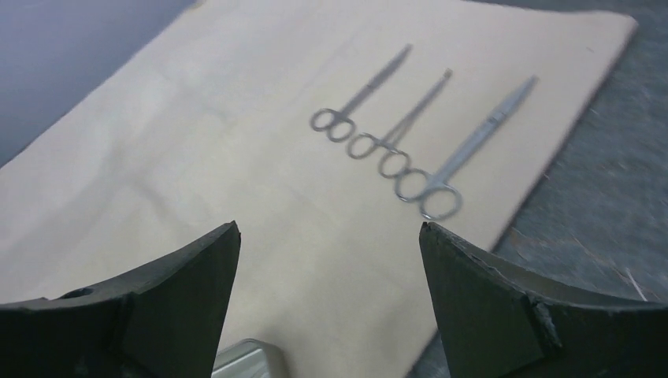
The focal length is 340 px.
the camera and pixel <446, 257> less than 20 cm apart?
A) No B) Yes
-> B
Which is more close to camera, pixel <580, 110> or the tray at <248, 354>?
A) the tray at <248, 354> B) pixel <580, 110>
-> A
Work out whether pixel <280, 145> or pixel <339, 213> is the more distant one.
A) pixel <280, 145> B) pixel <339, 213>
-> A
